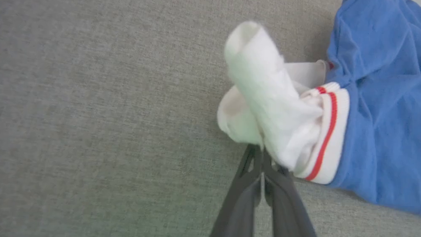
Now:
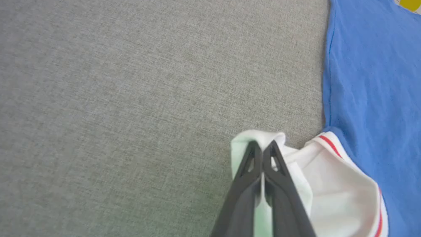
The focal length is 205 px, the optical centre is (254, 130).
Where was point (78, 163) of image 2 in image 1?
out of view
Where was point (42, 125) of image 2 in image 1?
out of view
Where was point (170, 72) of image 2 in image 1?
[57, 101]
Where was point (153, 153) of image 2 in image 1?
[42, 220]
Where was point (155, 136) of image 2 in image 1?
[41, 196]
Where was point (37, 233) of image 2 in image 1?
out of view
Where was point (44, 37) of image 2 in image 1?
out of view
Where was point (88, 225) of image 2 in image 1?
out of view
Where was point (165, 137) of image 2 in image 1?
[56, 195]
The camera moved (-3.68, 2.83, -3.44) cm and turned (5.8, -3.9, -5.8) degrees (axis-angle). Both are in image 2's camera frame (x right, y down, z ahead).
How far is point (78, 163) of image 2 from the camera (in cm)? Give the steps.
Match in image 1: out of view, so can't triangulate
Depth by eye ≈ 11.9 cm
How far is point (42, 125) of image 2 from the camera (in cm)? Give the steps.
Match in image 1: out of view, so can't triangulate
Depth by eye ≈ 12.1 cm
